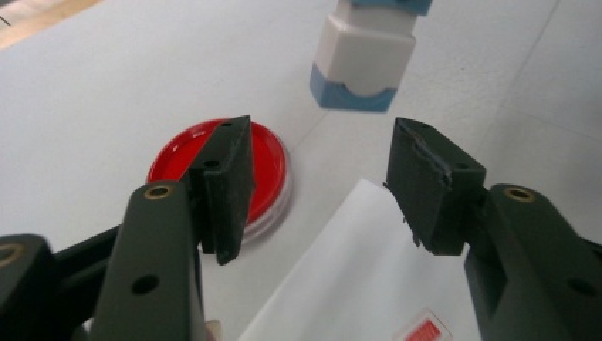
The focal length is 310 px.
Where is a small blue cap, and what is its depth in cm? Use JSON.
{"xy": [332, 95], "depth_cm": 9.3}
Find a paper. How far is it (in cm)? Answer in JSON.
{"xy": [368, 289], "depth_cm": 14.1}
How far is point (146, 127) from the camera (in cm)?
21.1
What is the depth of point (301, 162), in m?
0.185
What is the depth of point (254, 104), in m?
0.217
